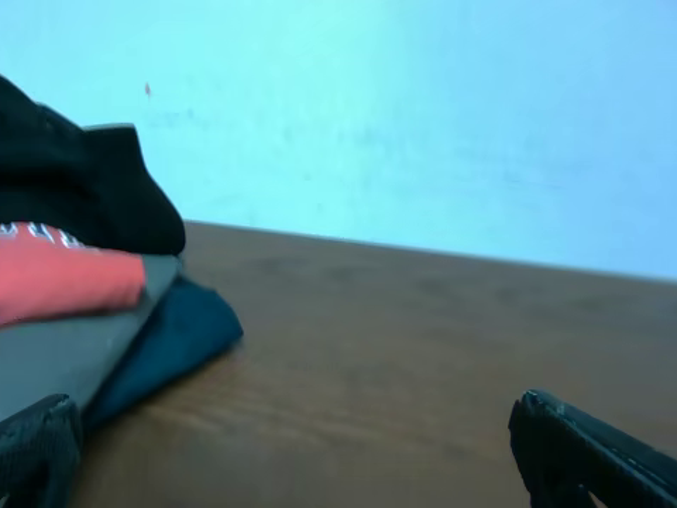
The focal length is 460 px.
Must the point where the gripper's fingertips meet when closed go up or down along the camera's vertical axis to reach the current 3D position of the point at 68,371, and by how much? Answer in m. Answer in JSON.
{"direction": "down", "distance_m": 0.026}

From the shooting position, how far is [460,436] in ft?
1.16

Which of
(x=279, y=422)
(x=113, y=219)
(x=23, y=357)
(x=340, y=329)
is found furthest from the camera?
(x=340, y=329)

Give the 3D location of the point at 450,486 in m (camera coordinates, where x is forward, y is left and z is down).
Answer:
(0.312, -0.074, 0.155)

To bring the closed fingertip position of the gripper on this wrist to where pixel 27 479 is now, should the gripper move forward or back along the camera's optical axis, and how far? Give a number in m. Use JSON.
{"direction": "back", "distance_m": 0.020}

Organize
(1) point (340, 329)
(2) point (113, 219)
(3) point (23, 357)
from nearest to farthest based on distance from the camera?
(3) point (23, 357)
(2) point (113, 219)
(1) point (340, 329)

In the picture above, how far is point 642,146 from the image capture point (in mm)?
597

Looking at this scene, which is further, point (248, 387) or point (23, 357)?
point (248, 387)

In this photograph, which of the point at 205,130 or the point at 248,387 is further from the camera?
the point at 205,130

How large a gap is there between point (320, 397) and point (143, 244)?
0.597 feet

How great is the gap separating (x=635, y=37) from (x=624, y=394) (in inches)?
15.43

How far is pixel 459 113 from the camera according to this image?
0.57 m

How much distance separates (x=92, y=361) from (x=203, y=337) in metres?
0.11

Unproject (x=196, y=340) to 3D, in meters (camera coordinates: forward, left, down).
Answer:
(0.335, 0.107, 0.065)

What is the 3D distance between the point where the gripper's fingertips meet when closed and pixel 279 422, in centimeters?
25.6

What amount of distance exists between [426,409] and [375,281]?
19.9cm

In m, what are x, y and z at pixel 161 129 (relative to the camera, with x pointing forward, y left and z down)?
(0.558, 0.223, -0.157)

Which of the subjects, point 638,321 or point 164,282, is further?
point 638,321

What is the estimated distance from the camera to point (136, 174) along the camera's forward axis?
1.091ft

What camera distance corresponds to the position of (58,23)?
19.63 inches

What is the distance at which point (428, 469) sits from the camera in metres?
0.32

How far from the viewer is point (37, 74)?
52.1 centimetres

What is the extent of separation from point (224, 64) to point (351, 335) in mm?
346

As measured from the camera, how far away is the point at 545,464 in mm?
87

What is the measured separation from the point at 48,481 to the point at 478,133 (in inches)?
22.85

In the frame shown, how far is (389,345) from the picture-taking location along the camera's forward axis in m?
0.44

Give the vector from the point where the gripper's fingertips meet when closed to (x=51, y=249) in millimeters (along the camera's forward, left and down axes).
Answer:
(142, 148, -37)
